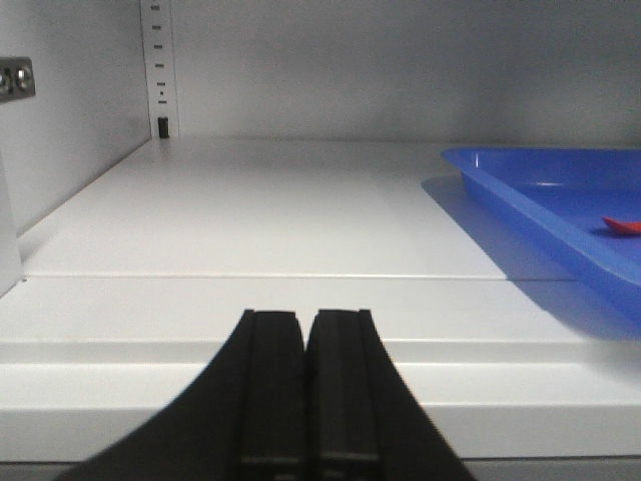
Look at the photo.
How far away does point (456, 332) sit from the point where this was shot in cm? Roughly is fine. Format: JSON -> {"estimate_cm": 20}
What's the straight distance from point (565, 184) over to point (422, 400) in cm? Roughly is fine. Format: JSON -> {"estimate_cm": 29}
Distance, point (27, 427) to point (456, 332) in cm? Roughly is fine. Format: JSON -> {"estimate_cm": 16}
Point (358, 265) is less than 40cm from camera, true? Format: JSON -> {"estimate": true}
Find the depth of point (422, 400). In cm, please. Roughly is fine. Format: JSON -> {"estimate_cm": 17}
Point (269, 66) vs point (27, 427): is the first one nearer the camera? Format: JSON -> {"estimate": false}
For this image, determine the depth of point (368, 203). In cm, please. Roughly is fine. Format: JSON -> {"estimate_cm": 35}
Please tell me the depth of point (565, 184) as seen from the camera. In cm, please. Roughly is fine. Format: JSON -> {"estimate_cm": 39}
